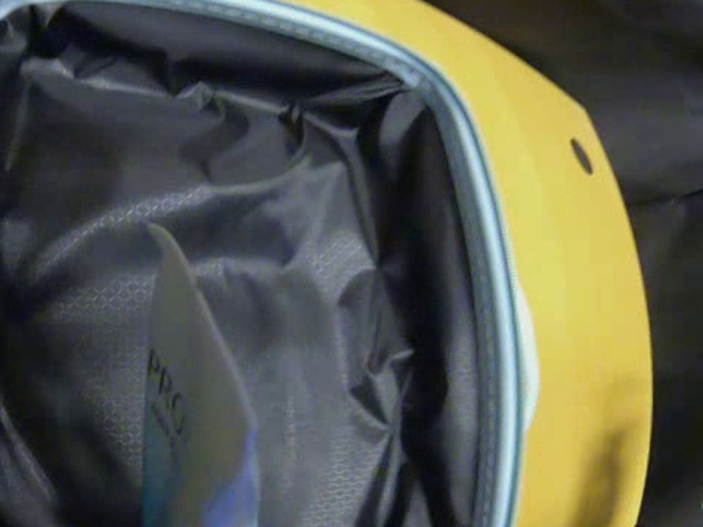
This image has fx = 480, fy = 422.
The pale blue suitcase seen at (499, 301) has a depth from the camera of 8 inches.
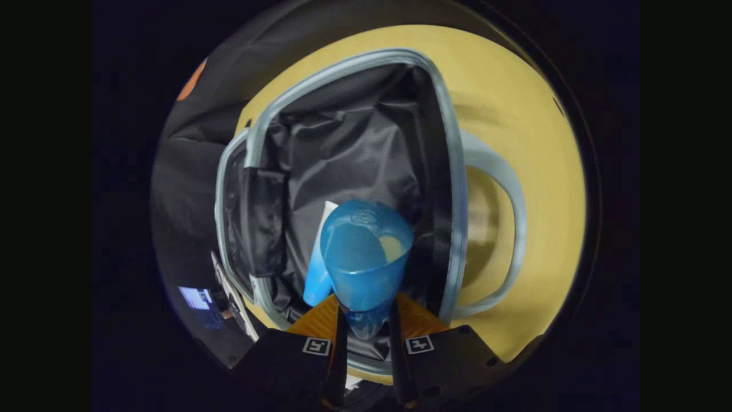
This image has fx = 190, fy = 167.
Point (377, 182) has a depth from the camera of 7 inches.
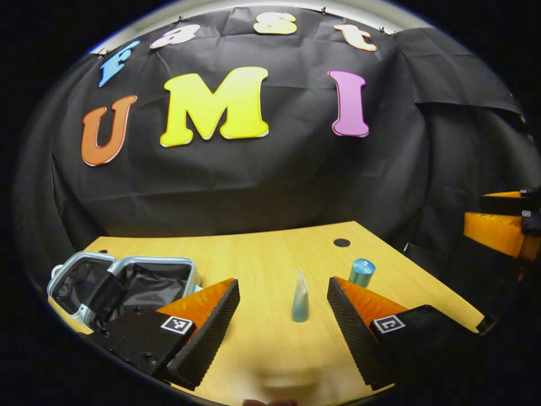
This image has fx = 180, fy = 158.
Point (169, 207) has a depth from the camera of 21 inches.
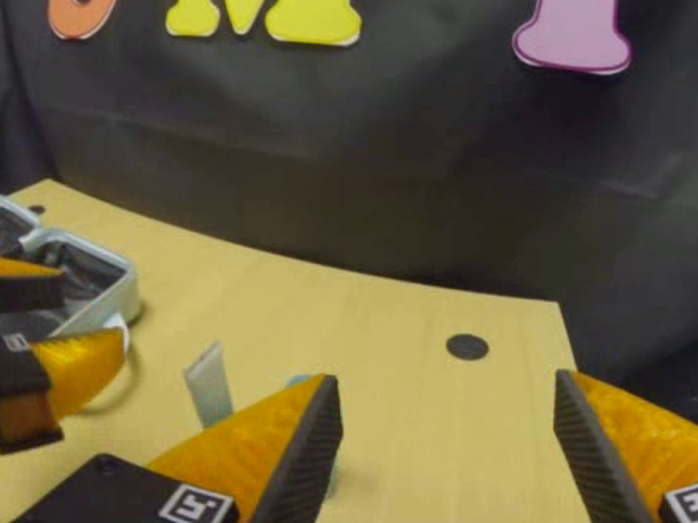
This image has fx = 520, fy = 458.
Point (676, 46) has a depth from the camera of 21 inches.
